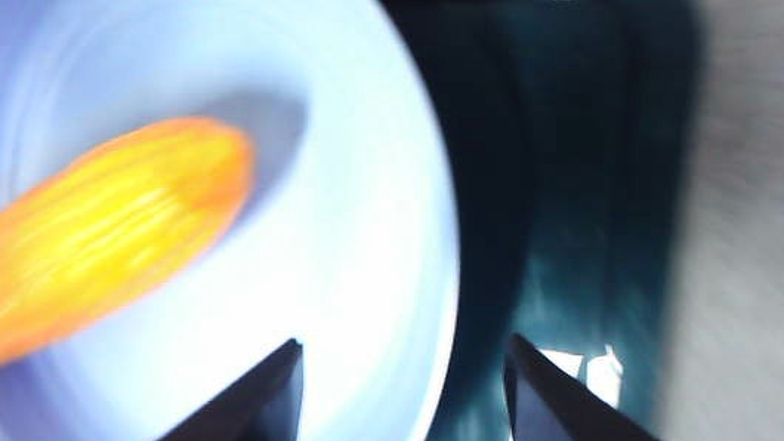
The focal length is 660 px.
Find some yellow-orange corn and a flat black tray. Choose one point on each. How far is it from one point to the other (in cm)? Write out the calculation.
Yellow-orange corn: at (82, 236), depth ≈ 17.8 cm
Flat black tray: at (568, 141), depth ≈ 16.3 cm
Gap in the image plane ≈ 12.8 cm
Depth gap = 17.8 - 16.3 = 1.5 cm
Total distance = √(gap in the image plane² + depth gap²) = √(12.8² + 1.5²) = 12.9 cm
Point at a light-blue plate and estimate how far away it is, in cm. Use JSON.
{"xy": [348, 141], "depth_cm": 18.4}
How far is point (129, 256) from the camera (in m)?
0.180
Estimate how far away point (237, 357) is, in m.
0.211
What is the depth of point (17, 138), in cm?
23.9
